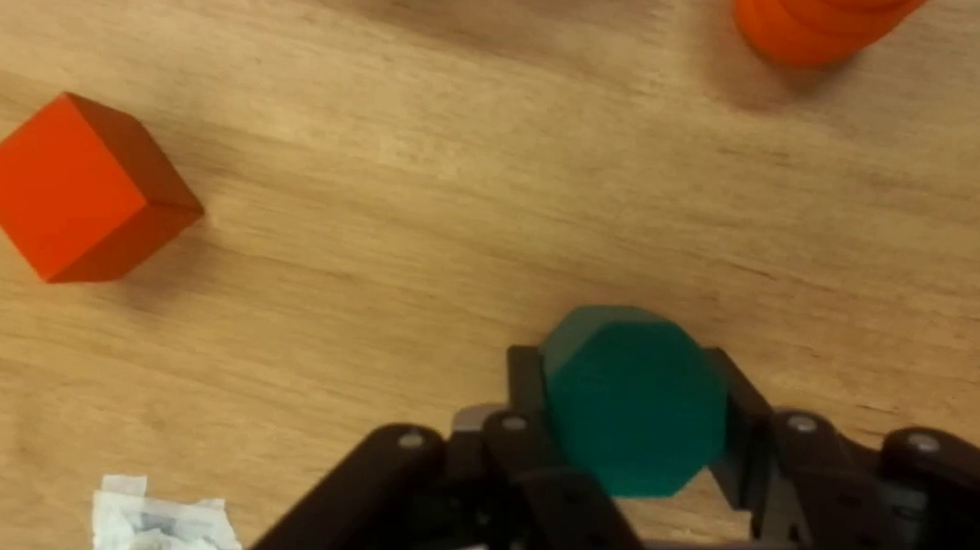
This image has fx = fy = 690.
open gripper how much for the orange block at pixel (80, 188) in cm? ~4.1 centimetres
